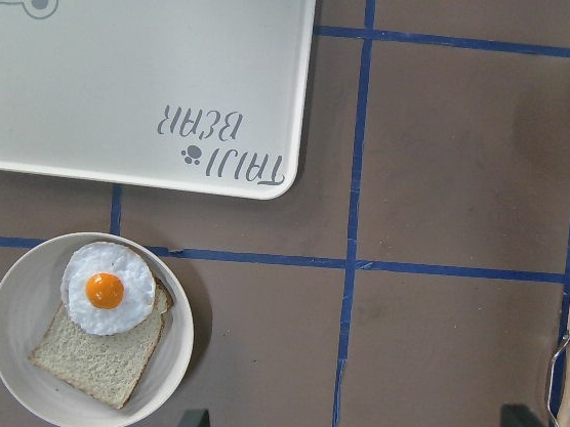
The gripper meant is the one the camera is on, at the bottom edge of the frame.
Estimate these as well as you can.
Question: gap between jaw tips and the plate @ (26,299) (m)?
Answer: 0.437

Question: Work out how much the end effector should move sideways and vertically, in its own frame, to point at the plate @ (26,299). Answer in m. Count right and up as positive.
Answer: [-0.304, -0.031]

